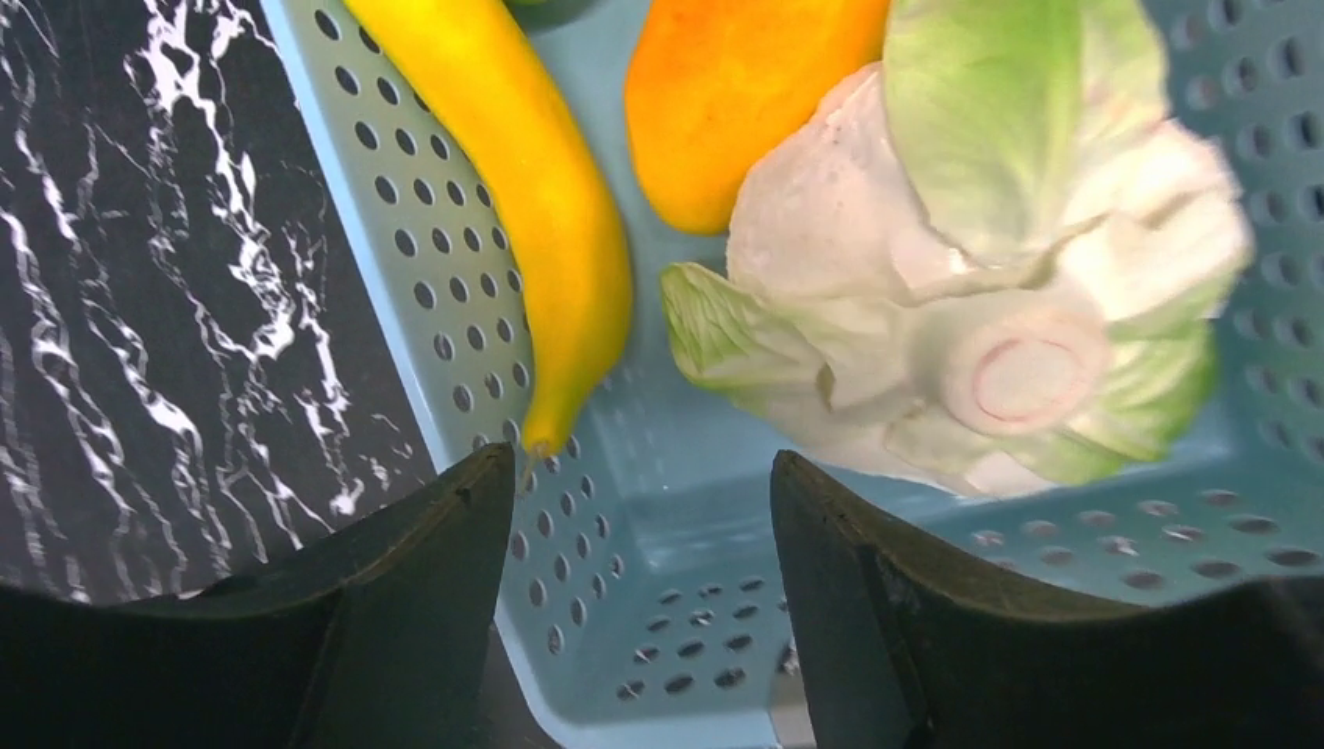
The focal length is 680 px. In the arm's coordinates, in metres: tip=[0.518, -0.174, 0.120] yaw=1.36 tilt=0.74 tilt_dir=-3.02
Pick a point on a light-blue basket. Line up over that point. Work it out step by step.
Light-blue basket: pixel (656, 624)
Going straight down, the gripper lands at: (715, 385)
Error right in the image ≈ -0.010 m
Error up in the image ≈ -0.072 m
Image right, in the arm's axes = (cos(yaw), sin(yaw)) = (cos(1.36), sin(1.36)) = (0.209, 0.978)
Image up, in the arm's axes = (-sin(yaw), cos(yaw)) = (-0.978, 0.209)
Move = error right × image right + error up × image up = -0.010 × (0.209, 0.978) + (-0.072) × (-0.978, 0.209) = (0.068, -0.025) m
New position = tip + move = (0.518, -0.174) + (0.068, -0.025) = (0.586, -0.199) m
Length of the move = √(0.068² + (-0.025)²) = 0.072 m
Lined up before moving (within 0.02 m)? 0.072 ≥ 0.02, so no
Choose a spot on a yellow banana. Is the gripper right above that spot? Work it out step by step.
Yellow banana: pixel (522, 203)
Going straight down, the gripper lands at: (715, 385)
Error right in the image ≈ -0.055 m
Error up in the image ≈ 0.060 m
Image right, in the arm's axes = (cos(yaw), sin(yaw)) = (cos(1.36), sin(1.36)) = (0.209, 0.978)
Image up, in the arm's axes = (-sin(yaw), cos(yaw)) = (-0.978, 0.209)
Move = error right × image right + error up × image up = -0.055 × (0.209, 0.978) + 0.060 × (-0.978, 0.209) = (-0.070, -0.041) m
New position = tip + move = (0.518, -0.174) + (-0.070, -0.041) = (0.448, -0.215) m
Length of the move = √((-0.070)² + (-0.041)²) = 0.081 m
Lined up (within 0.02 m)? 0.081 ≥ 0.02, so no
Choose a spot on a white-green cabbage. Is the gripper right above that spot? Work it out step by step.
White-green cabbage: pixel (1001, 297)
Going straight down, the gripper lands at: (715, 385)
Error right in the image ≈ 0.071 m
Error up in the image ≈ 0.037 m
Image right, in the arm's axes = (cos(yaw), sin(yaw)) = (cos(1.36), sin(1.36)) = (0.209, 0.978)
Image up, in the arm's axes = (-sin(yaw), cos(yaw)) = (-0.978, 0.209)
Move = error right × image right + error up × image up = 0.071 × (0.209, 0.978) + 0.037 × (-0.978, 0.209) = (-0.021, 0.077) m
New position = tip + move = (0.518, -0.174) + (-0.021, 0.077) = (0.497, -0.097) m
Length of the move = √((-0.021)² + 0.077²) = 0.080 m
Lined up (within 0.02 m)? 0.080 ≥ 0.02, so no
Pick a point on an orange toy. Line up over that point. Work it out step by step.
Orange toy: pixel (734, 88)
Going straight down, the gripper lands at: (715, 385)
Error right in the image ≈ 0.013 m
Error up in the image ≈ 0.085 m
Image right, in the arm's axes = (cos(yaw), sin(yaw)) = (cos(1.36), sin(1.36)) = (0.209, 0.978)
Image up, in the arm's axes = (-sin(yaw), cos(yaw)) = (-0.978, 0.209)
Move = error right × image right + error up × image up = 0.013 × (0.209, 0.978) + 0.085 × (-0.978, 0.209) = (-0.080, 0.030) m
New position = tip + move = (0.518, -0.174) + (-0.080, 0.030) = (0.438, -0.144) m
Length of the move = √((-0.080)² + 0.030²) = 0.085 m
Lined up before moving (within 0.02 m)? 0.085 ≥ 0.02, so no
